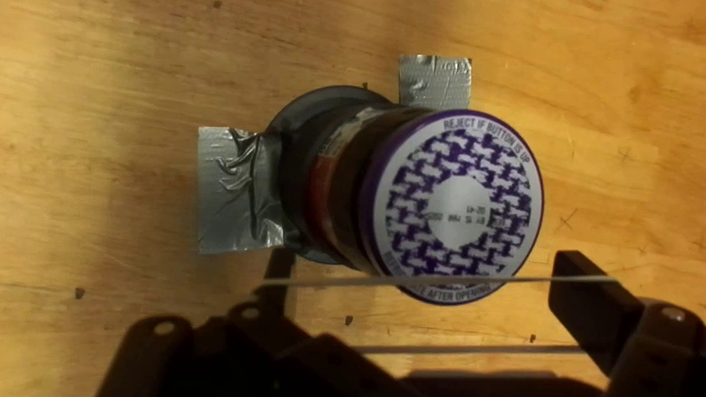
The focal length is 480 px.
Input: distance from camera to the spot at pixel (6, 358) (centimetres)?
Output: 23.9 cm
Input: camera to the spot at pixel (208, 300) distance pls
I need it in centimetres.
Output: 26.7 cm
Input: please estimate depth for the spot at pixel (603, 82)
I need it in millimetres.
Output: 331 mm
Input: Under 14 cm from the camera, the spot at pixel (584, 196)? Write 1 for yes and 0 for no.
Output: 0
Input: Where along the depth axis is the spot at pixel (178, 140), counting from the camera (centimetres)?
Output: 25.3 cm
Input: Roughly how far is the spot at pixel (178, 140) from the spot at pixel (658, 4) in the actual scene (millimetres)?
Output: 327 mm
